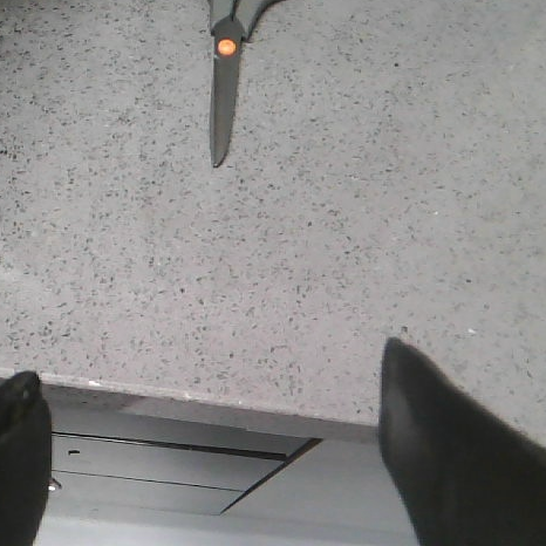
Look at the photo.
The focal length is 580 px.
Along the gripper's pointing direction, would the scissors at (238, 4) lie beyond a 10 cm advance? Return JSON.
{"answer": true}

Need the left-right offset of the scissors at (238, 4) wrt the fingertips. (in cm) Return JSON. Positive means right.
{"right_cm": 1.4}

